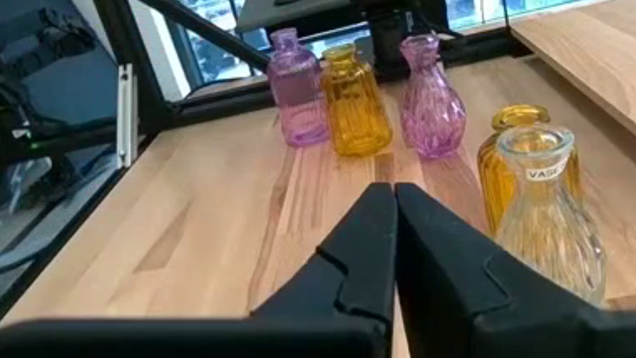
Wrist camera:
In gripper-forward terms, how far away is the small amber vase at x=360, y=132 from the tips (centimetres)? Format: JSON
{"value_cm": 41.0}
What's the distance from my viewpoint to the pink vase at x=430, y=109 (centimetres)? Format: JSON
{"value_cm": 50.0}
Distance from the jaw tips to the yellow vase at x=497, y=179 along the approach axis (centimetres)? Format: JSON
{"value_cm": 19.0}
How much do the fingers need to go left or right to get in line with the pink vase at x=430, y=109 (centimetres)? Format: JSON Count right as positive.
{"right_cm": 6.9}
